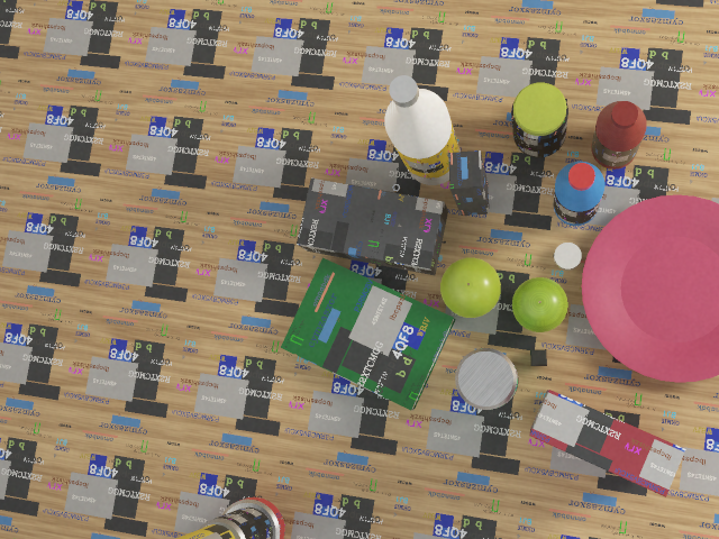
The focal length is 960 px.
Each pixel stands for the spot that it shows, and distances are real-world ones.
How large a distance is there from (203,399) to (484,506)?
0.406 m

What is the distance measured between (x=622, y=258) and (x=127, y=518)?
75.2cm

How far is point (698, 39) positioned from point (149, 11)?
77.4 centimetres

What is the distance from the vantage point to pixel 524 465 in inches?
48.30

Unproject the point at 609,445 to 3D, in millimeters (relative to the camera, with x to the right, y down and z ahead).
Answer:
(265, 186, 1006)

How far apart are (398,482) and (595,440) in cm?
33.1

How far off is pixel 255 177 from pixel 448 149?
307 millimetres

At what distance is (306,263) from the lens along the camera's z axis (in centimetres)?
131.4

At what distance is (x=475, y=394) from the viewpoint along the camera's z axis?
1.141 m

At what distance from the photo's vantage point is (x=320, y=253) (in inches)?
51.28

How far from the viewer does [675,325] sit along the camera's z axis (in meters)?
1.211

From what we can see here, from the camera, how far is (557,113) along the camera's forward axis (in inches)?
45.58

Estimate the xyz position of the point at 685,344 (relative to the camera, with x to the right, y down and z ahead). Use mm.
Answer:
(415, 95, 1205)

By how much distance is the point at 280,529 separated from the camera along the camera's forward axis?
1.245 m

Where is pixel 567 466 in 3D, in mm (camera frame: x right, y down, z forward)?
(267, 253, 1217)

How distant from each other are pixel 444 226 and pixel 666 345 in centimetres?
32.5

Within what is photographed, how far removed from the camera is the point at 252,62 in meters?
1.367

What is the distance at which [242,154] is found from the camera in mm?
1351
